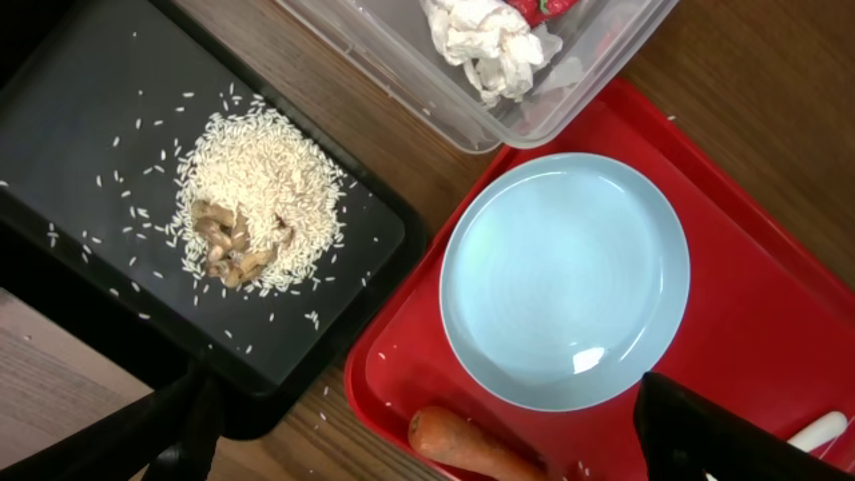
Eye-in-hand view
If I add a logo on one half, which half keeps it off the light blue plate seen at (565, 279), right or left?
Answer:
left
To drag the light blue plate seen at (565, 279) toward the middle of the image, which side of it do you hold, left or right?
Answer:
left
